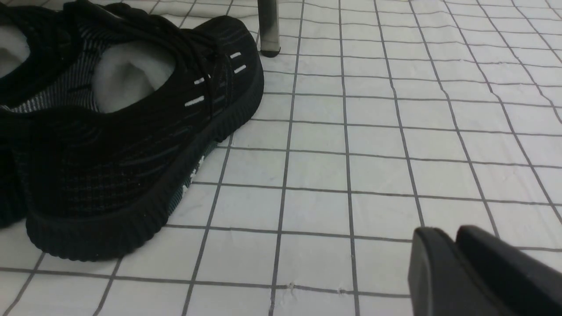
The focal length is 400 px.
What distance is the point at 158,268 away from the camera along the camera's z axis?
249 mm

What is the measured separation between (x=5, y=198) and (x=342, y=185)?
0.741ft

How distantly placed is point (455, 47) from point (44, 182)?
0.423 metres

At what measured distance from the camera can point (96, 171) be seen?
221 mm

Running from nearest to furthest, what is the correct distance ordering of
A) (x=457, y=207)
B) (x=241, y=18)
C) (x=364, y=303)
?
(x=364, y=303) → (x=457, y=207) → (x=241, y=18)

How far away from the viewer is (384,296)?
0.773 feet

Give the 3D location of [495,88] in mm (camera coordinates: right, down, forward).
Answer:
(209, -71, 391)

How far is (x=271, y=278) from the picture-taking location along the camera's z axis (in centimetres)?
24.4

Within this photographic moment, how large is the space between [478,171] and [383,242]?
108 mm

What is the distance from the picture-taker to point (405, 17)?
1.657 feet

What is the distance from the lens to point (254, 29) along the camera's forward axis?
481 mm

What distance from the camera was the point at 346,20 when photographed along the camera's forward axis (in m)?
0.499

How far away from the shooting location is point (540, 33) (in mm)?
475

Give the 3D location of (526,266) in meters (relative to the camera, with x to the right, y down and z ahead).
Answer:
(0.056, 0.024, 0.092)

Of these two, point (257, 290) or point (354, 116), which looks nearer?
point (257, 290)

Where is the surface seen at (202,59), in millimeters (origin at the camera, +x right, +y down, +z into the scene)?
(-56, -72, 281)

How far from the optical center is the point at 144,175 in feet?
0.780

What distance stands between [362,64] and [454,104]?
10.3cm

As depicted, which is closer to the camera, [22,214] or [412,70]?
[22,214]

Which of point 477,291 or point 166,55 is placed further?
point 166,55

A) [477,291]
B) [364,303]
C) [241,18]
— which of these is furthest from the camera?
[241,18]

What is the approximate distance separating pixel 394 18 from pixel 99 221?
0.426 meters

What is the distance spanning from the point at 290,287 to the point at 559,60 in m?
0.397
